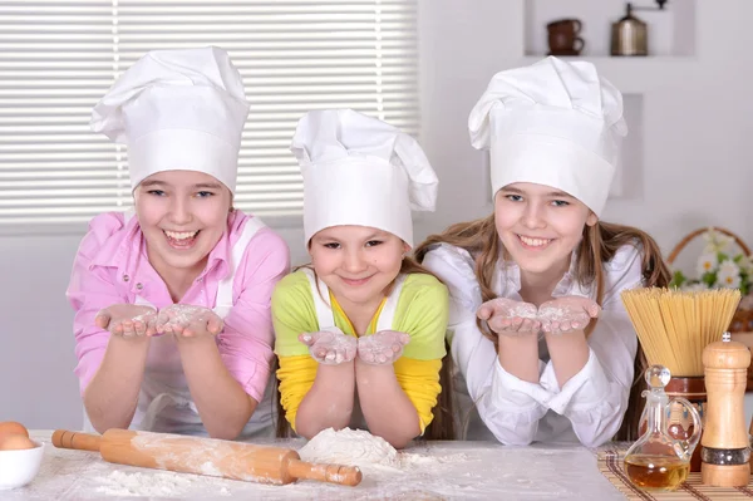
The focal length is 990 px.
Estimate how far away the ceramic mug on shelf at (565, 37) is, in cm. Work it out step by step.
Opposite edges: (547, 40), (584, 40)
Actual span ≈ 11.8 cm
Apparent span = 584 − 547 = 37 px
Distance from the camera = focal length × actual span / apparent span = 990 × 11.8 / 37 = 315.7 cm
